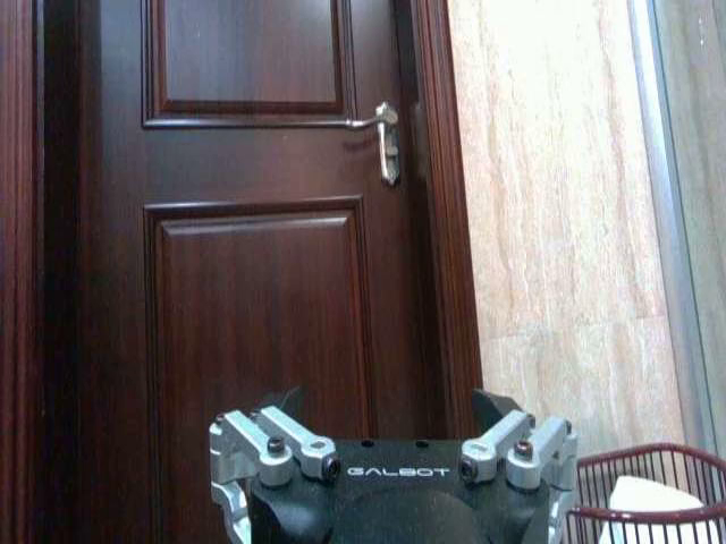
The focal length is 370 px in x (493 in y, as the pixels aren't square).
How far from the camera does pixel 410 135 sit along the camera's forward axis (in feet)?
2.829

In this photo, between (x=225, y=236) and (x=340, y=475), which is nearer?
(x=340, y=475)

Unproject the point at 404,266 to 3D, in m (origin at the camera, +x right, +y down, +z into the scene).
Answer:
(0.082, -0.016, 0.856)

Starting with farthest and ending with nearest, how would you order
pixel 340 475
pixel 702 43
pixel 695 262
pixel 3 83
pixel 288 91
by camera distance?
pixel 702 43, pixel 695 262, pixel 288 91, pixel 3 83, pixel 340 475

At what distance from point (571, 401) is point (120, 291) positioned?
954 millimetres

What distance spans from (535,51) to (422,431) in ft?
2.389

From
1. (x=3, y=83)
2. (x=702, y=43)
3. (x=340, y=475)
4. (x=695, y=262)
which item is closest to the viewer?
(x=340, y=475)

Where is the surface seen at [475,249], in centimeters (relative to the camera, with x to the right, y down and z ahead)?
(22.9, -4.2, 79.2)

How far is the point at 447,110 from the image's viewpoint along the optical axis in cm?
78.7

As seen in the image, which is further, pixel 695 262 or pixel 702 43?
pixel 702 43

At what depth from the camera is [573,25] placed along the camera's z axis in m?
0.920

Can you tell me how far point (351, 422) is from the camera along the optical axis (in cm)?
80.1

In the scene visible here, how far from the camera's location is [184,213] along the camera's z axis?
30.21 inches

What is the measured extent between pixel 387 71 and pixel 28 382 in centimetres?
83.8

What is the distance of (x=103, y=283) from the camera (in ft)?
2.364

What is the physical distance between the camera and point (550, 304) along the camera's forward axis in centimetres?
82.1

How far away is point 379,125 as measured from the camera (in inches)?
34.16

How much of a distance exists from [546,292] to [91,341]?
94.1cm

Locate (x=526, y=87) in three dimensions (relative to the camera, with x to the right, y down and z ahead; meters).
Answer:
(0.373, -0.334, 0.868)

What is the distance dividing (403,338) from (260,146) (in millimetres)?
454

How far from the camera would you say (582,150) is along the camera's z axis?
2.910 ft

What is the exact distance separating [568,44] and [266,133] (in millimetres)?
757

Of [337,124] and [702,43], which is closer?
[337,124]
